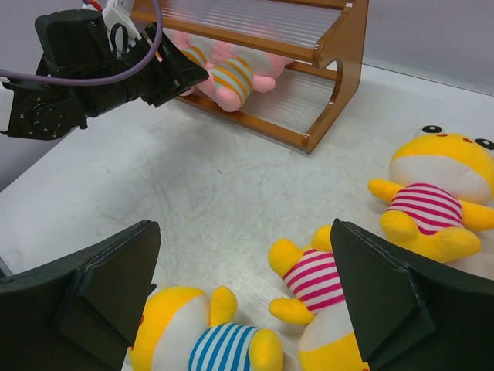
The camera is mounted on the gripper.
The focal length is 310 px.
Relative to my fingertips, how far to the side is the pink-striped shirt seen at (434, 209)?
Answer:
Right 0.219 metres.
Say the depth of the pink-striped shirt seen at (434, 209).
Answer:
About 0.344 metres.
